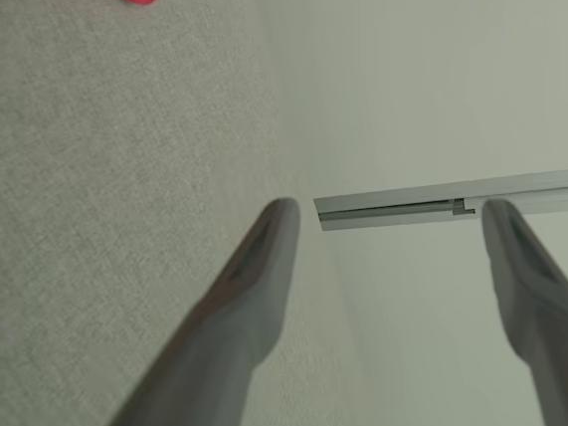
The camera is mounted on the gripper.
Under 10 centimeters from the camera, point [91, 191]? Write 1 for yes and 0 for no.
0
What distance separates point [112, 53] from the camera?
Depth: 22.1 centimeters.
Between point [91, 191] and point [107, 384], how far is it?
The distance is about 7.2 centimeters.
